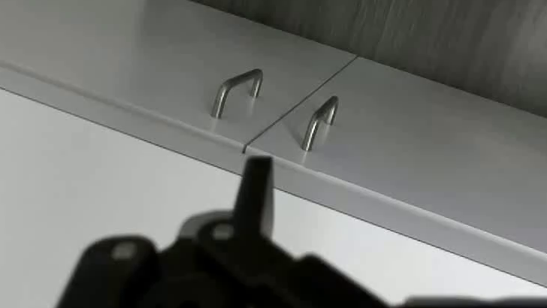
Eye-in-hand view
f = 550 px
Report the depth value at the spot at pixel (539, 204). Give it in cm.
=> 42 centimetres.
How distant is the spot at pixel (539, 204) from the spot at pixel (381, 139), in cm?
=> About 13 centimetres, straight-line.
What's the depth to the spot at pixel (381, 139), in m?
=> The camera is 0.47 metres from the spot at pixel (381, 139).
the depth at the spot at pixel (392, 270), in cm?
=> Estimated at 33 centimetres.
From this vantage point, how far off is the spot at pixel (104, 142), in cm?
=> Roughly 35 centimetres from the viewpoint.
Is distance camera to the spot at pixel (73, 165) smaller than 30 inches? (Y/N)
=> Y
